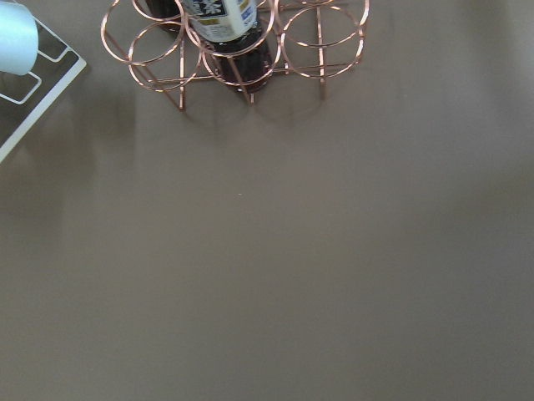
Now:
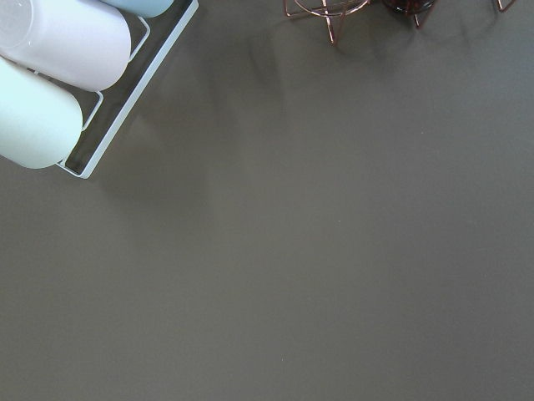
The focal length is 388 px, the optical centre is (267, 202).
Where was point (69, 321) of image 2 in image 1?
out of view
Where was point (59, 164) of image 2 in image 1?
out of view
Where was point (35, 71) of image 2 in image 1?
out of view
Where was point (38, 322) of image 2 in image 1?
out of view
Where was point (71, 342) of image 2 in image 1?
out of view
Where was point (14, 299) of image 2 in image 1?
out of view
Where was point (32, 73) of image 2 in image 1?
out of view
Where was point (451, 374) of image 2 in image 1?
out of view
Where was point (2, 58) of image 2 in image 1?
out of view
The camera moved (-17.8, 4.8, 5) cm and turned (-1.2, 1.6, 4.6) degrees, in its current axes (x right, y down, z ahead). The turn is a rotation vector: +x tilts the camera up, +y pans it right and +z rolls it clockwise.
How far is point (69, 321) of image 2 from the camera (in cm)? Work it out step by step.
Same point in image 1: out of view, so can't triangulate
Depth ≈ 39.5 cm
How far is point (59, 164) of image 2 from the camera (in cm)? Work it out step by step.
Same point in image 1: out of view, so can't triangulate
Depth ≈ 40.1 cm
